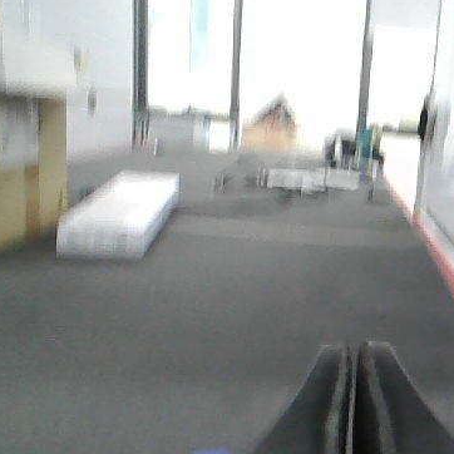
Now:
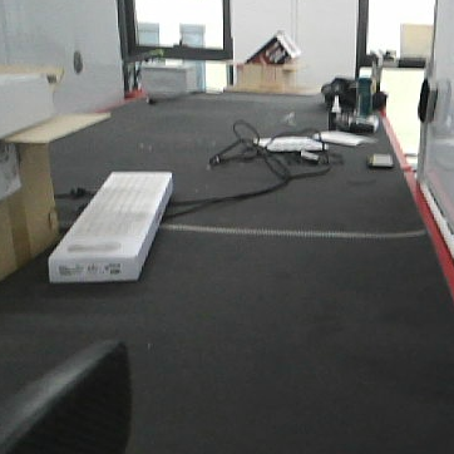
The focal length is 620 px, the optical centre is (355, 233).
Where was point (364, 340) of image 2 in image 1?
[360, 304]
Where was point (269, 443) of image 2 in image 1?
[267, 361]
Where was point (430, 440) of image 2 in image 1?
[423, 368]
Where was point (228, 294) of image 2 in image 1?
[230, 269]
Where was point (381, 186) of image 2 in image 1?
[378, 213]
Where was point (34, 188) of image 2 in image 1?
[50, 170]
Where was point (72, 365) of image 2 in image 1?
on the gripper
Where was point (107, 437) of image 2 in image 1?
on the gripper
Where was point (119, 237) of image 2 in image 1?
[127, 218]
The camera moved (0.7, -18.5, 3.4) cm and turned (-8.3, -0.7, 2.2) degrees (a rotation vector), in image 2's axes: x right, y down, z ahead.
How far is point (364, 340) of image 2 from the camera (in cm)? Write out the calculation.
In image 1: (360, 304)
Lens distortion: small
Corrected for the turn = (360, 304) rotated by (8.3, 0.7, -2.2) degrees = (369, 214)
Shift in y = 214 - 340 = -126 px
Pixels from centre = 214 - 233 = -19 px
Depth = (focal length × move down - pixels from centre × move ahead) / shift = (620 × (-18.5) - (-19) × 3.4) / (-126) = (-11470 - (-64.6)) / (-126) = -11405.4 / (-126) = 90.5 cm
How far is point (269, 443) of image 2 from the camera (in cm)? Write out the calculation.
In image 1: (267, 361)
Lens distortion: small
Corrected for the turn = (267, 361) rotated by (8.3, 0.7, -2.2) degrees = (280, 272)
Shift in y = 272 - 443 = -171 px
Pixels from centre = 272 - 233 = 39 px
Depth = (focal length × move down - pixels from centre × move ahead) / shift = (620 × (-18.5) - 39 × 3.4) / (-171) = (-11470 - 132.6) / (-171) = -11602.6 / (-171) = 67.9 cm
